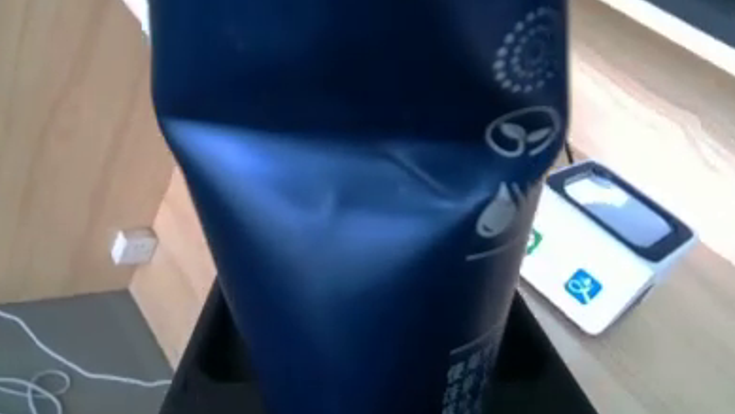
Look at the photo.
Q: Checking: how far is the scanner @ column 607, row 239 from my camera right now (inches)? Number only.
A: 13.8
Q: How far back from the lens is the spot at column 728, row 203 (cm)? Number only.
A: 67.6
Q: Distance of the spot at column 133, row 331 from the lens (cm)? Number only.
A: 146.1
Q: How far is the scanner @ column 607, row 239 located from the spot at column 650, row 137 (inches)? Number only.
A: 16.8
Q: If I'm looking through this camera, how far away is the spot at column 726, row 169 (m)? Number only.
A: 0.676
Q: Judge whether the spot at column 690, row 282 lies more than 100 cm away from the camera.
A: No
